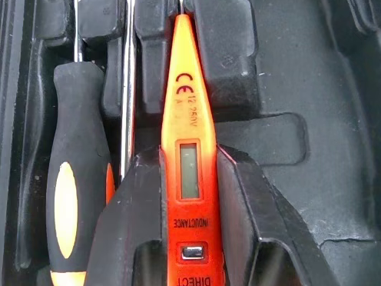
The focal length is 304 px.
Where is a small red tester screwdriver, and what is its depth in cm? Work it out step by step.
Location: (189, 162)
Edge pixels: (161, 148), (216, 146)
Size in pixels = √((216 − 161)² + (148 − 146)²) = 55 px
Physical size ≈ 1.7 cm
Distance from the camera = focal length × physical size / size in pixels = 304 × 1.7 / 55 = 9.4 cm
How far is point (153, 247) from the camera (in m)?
0.060
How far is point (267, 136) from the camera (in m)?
0.110
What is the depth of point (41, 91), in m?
0.116
